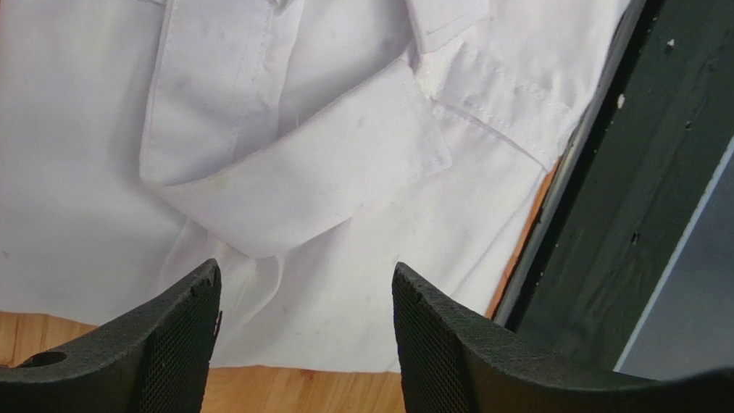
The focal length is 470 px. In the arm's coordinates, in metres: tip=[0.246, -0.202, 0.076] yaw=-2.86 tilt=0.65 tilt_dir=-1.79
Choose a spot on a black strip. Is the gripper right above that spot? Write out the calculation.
Black strip: pixel (665, 169)
Spot straight below the gripper: (277, 242)
Error right in the image ~ 0.275 m
Error up in the image ~ 0.002 m
Image right, in the arm's axes = (cos(yaw), sin(yaw)) = (cos(-2.86), sin(-2.86)) = (-0.961, -0.278)
Image up, in the arm's axes = (-sin(yaw), cos(yaw)) = (0.278, -0.961)
Move = error right * image right + error up * image up = 0.275 * (-0.961, -0.278) + 0.002 * (0.278, -0.961) = (-0.264, -0.078) m
Target = tip + move = (0.246, -0.202) + (-0.264, -0.078) = (-0.018, -0.280) m
Distance to move = sqrt((-0.264)**2 + (-0.078)**2) = 0.275 m
Lined up (within 0.02 m)? 0.275 >= 0.02, so no
